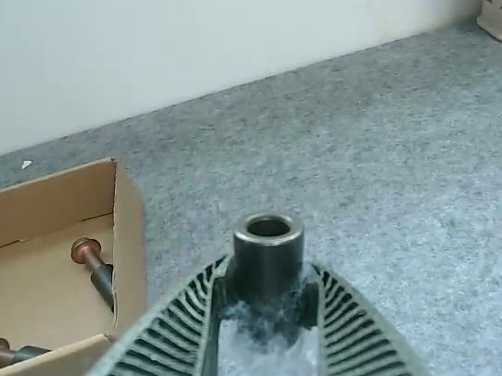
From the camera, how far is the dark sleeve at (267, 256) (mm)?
102 mm
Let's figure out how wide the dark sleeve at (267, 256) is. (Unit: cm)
1.8 cm
